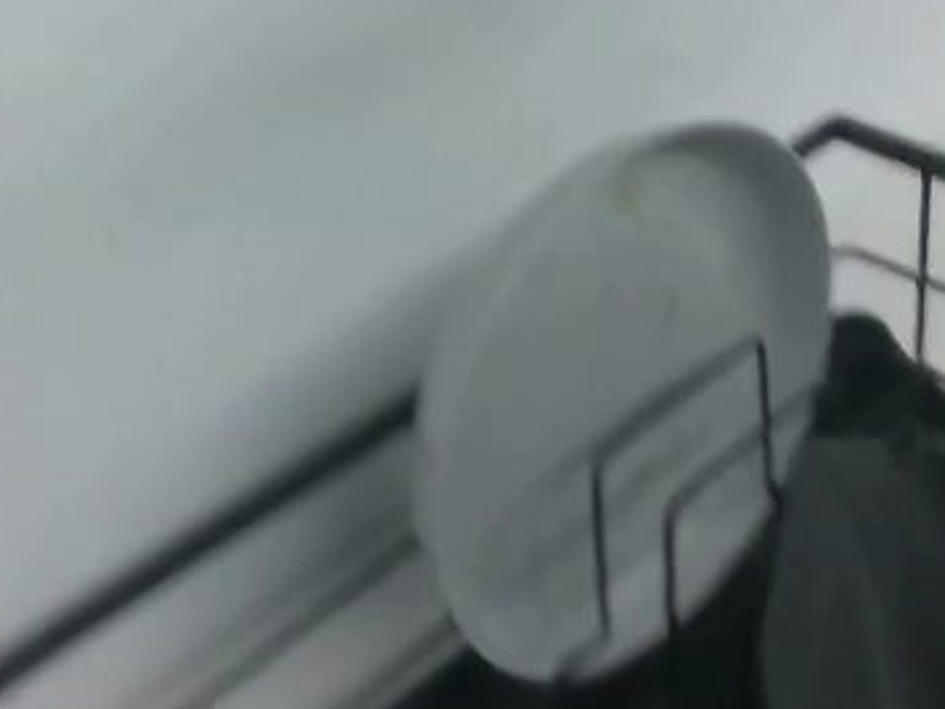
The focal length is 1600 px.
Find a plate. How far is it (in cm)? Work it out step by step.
Position in the image: (675, 253)
Opposite edges: (460, 631), (761, 134)
Size in the image = √((761 − 460)² + (631 − 134)²) = 581 px
True size ≈ 17.9 cm
Distance from the camera = focal length × true size ÷ size in the image = 1600 × 17.9 ÷ 581 = 49.3 cm
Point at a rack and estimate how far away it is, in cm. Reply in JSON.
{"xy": [25, 657], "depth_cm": 52.4}
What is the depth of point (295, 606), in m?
0.584
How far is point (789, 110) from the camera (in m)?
0.695
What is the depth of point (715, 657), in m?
0.534
